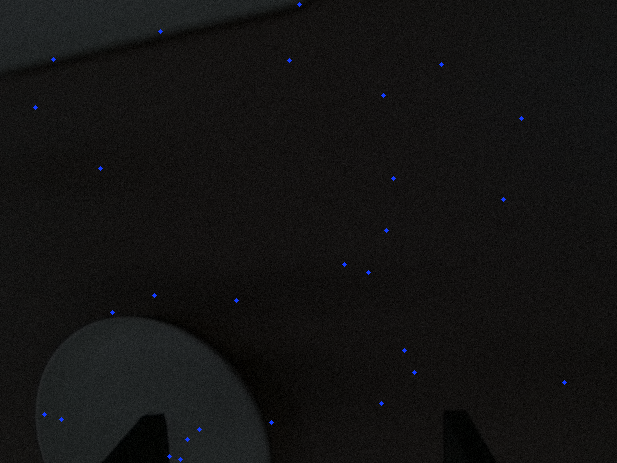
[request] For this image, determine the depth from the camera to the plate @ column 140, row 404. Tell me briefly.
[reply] Roughly 36.4 cm from the viewpoint.
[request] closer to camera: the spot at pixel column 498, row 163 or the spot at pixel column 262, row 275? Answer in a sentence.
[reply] The nearer one is the spot at pixel column 498, row 163.
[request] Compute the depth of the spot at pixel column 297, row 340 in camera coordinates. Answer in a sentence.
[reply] I'd estimate 32.5 cm.
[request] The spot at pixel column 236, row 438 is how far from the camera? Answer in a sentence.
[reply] It's about 33.3 cm away.
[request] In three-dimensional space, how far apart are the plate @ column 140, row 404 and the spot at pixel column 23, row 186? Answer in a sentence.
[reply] It comes to 19.5 cm.
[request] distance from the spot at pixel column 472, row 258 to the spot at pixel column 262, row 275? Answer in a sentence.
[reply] That's roughly 14.2 cm.
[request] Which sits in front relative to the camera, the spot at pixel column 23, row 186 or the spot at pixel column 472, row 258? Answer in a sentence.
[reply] I'd say the spot at pixel column 472, row 258.
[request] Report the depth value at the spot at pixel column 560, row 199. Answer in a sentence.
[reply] That's 26.5 cm.
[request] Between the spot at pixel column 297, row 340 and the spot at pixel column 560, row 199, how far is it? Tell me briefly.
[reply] Around 19.2 cm, point to point.
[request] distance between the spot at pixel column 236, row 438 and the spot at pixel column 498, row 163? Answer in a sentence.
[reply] They're about 25.9 cm apart.
